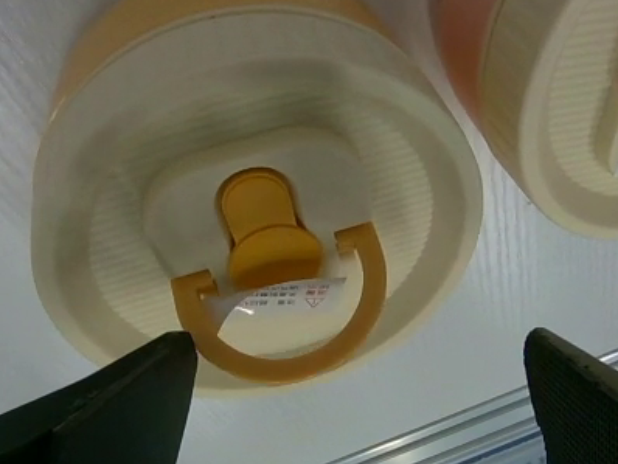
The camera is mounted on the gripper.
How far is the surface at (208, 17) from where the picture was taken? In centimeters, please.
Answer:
About 13.4 cm from the camera.
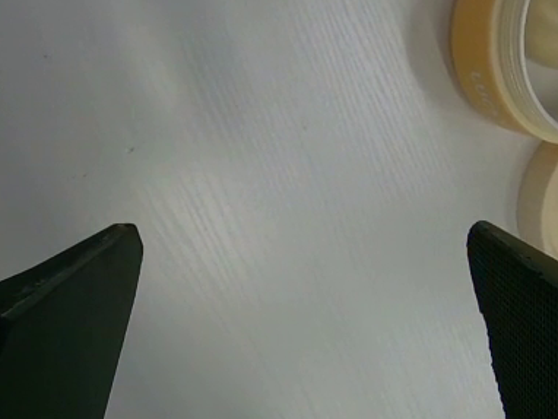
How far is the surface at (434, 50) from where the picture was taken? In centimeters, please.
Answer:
About 30.1 cm from the camera.
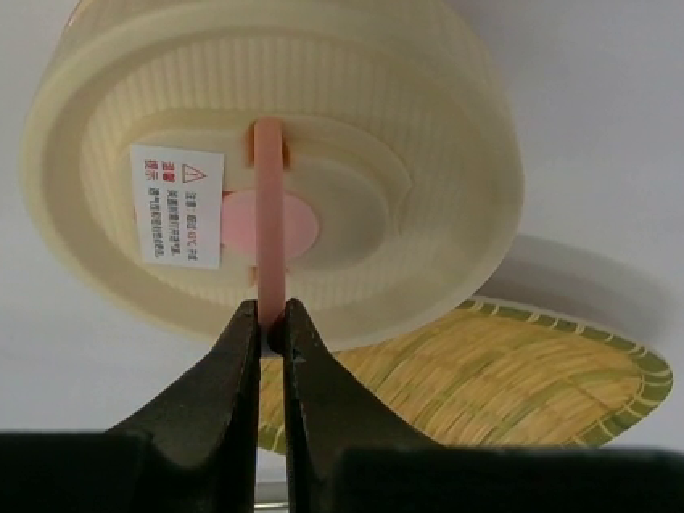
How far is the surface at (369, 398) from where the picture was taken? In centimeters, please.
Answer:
About 9.1 cm from the camera.
